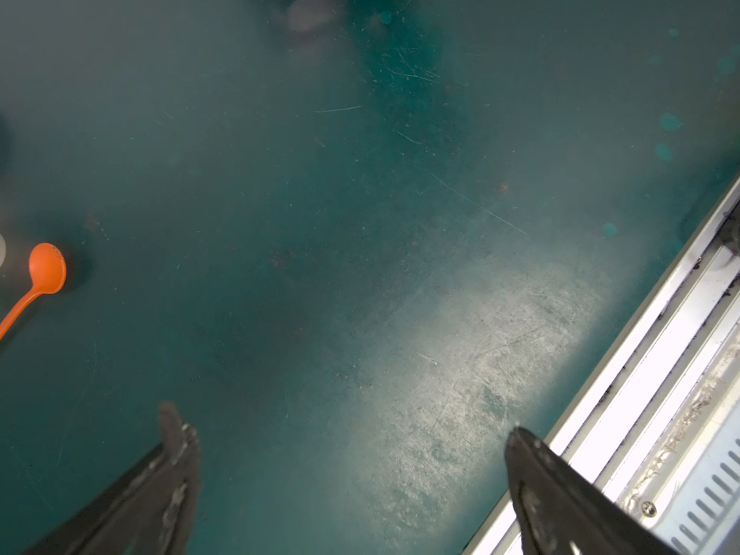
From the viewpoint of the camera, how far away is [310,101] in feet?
0.957

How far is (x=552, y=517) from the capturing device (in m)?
0.084

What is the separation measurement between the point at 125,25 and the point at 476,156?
14.92 inches

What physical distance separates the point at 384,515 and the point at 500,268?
212 mm

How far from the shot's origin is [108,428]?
0.259 m

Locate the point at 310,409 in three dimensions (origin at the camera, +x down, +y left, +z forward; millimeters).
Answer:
(102, 51, 260)

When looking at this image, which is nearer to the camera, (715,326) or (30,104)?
(715,326)

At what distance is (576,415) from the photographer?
10.35 inches

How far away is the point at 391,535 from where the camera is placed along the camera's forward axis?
25.1 centimetres

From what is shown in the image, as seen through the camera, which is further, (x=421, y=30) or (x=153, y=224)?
(x=421, y=30)

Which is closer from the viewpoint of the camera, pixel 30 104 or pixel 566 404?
pixel 566 404

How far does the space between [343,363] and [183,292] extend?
0.507ft

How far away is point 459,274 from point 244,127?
0.779 ft

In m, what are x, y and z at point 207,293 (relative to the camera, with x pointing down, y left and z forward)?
(0.013, 0.146, 0.271)

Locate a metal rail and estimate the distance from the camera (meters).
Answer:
[682,384], 0.265 meters

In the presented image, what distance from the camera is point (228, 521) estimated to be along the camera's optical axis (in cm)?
25.2

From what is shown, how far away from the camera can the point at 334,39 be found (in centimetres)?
30.0

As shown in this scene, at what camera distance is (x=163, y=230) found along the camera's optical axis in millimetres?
277
